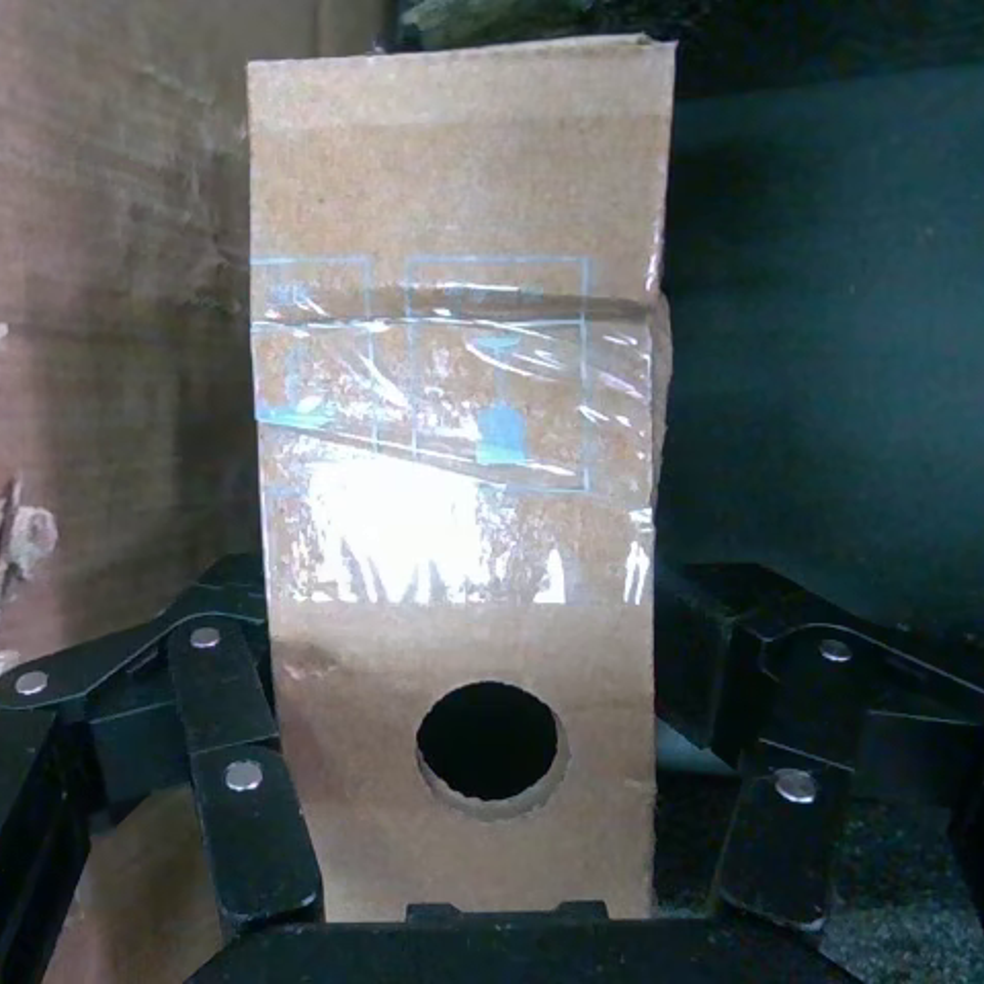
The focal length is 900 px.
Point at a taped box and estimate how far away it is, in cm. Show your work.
Location: (458, 173)
Endpoints: (260, 480), (654, 477)
Apparent size = √((654 − 260)² + (480 − 477)²) = 394 px
Physical size ≈ 5.4 cm
Distance = focal length × physical size ÷ apparent size = 900 × 5.4 ÷ 394 = 12.3 cm
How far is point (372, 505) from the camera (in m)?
0.12
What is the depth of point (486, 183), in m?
0.12
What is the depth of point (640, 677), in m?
0.12
